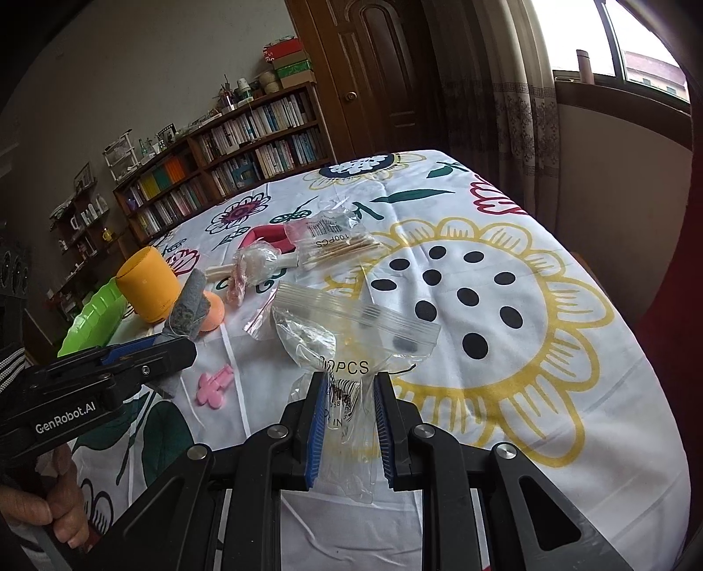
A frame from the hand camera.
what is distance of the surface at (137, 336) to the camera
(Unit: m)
0.273 meters
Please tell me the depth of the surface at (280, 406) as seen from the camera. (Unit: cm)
16.6 centimeters
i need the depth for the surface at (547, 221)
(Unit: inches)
39.9 inches
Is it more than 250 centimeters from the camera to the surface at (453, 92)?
no
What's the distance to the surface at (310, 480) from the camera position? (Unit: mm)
64 millimeters
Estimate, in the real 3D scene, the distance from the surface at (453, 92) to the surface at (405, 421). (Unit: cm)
175.3 centimeters
